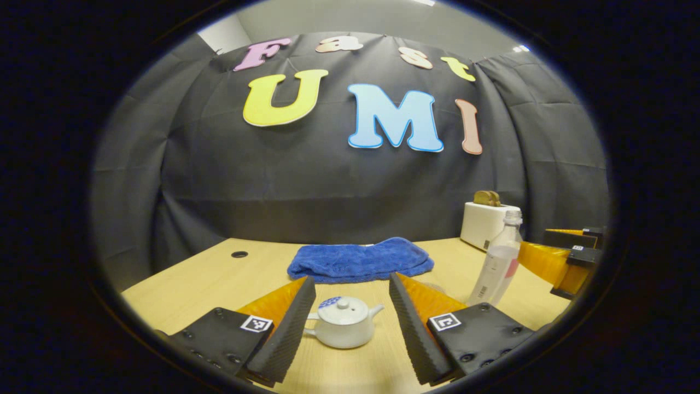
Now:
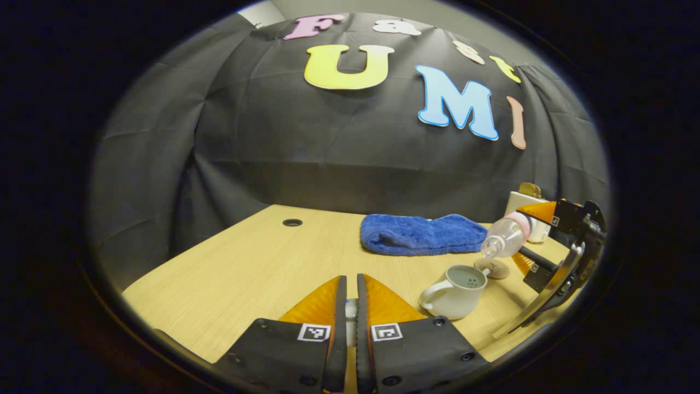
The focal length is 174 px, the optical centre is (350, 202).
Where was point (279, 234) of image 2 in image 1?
[226, 264]
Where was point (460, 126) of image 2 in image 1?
[396, 143]
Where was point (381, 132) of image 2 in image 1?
[312, 163]
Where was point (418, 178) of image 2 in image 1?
[354, 204]
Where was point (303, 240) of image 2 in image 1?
[243, 269]
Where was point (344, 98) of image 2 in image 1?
[278, 134]
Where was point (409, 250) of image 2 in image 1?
[329, 278]
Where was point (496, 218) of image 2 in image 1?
[456, 232]
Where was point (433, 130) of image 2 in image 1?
[366, 153]
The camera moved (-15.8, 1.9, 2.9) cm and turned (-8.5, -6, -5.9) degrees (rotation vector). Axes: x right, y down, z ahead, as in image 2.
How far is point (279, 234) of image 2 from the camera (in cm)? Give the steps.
In image 1: (226, 264)
Lens distortion: too large to triangulate
Depth by eye: about 42.0 cm
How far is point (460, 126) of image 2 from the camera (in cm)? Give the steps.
In image 1: (396, 143)
Lens distortion: too large to triangulate
Depth by eye: about 51.8 cm
